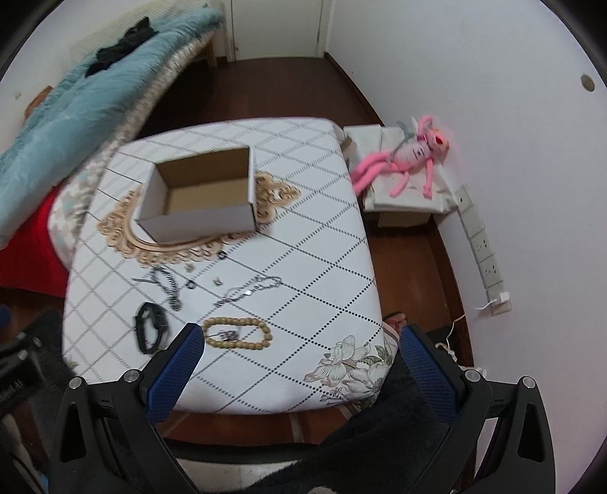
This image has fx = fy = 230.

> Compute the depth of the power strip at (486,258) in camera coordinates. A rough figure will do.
~566mm
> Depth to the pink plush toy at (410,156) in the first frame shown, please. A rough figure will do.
~716mm
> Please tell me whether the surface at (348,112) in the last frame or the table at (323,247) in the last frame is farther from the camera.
the surface at (348,112) in the last frame
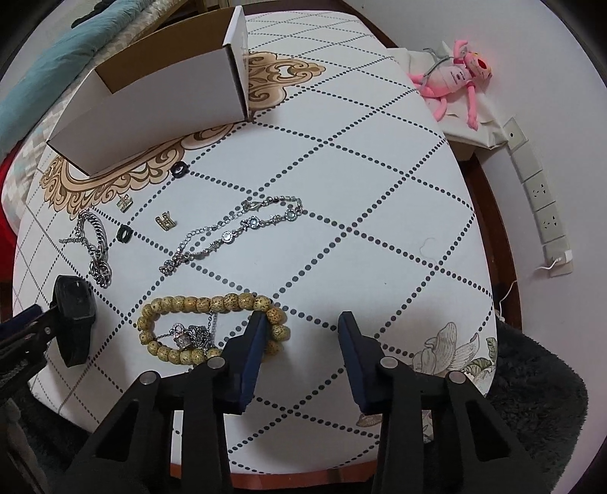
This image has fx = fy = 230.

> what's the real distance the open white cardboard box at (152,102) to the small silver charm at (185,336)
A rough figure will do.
~160mm
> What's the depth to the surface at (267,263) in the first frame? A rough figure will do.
~330mm
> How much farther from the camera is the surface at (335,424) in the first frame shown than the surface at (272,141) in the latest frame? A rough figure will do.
448mm
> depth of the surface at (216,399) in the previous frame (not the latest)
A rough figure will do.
~249mm
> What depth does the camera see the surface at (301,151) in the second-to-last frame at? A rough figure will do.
~426mm
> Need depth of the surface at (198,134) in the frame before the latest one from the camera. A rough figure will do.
~439mm
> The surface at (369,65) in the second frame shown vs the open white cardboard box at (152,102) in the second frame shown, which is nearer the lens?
the open white cardboard box at (152,102) in the second frame shown
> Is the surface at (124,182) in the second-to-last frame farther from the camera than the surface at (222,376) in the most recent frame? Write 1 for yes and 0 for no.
1
